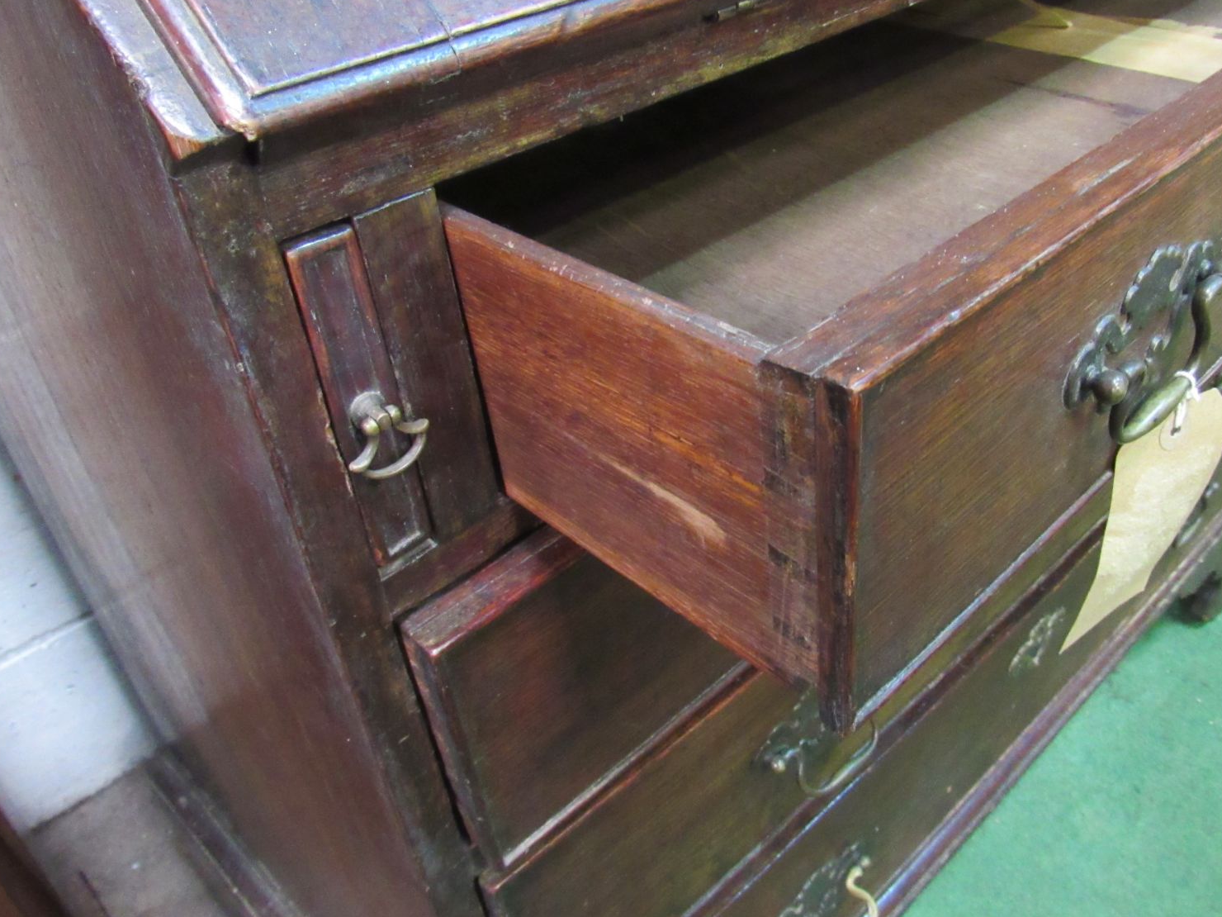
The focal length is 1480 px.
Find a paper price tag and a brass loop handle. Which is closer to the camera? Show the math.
Paper price tag: at (1151, 506), depth ≈ 57.6 cm
Brass loop handle: at (1182, 377), depth ≈ 51.3 cm
Comparison: 51.3 < 57.6
Closer to the camera: brass loop handle
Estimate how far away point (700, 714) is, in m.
0.607
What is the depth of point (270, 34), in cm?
38.9
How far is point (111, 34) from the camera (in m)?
0.382
